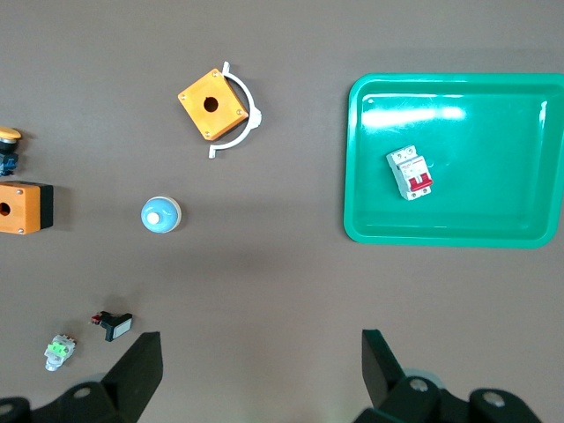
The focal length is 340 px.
Operator: If I drew a straight line from the spot at (364, 326) to the green tray at (423, 233), how long would it be?
Robot: roughly 196mm
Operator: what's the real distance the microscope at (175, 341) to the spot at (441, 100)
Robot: not found
